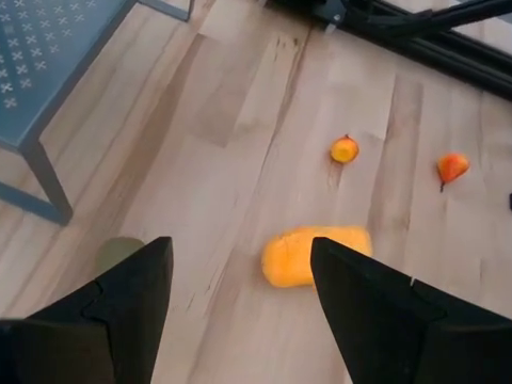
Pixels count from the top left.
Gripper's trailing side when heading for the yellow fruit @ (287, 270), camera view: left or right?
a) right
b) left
b
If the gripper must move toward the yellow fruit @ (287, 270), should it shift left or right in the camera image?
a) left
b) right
b
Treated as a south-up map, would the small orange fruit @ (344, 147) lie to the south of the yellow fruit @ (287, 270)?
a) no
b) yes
b
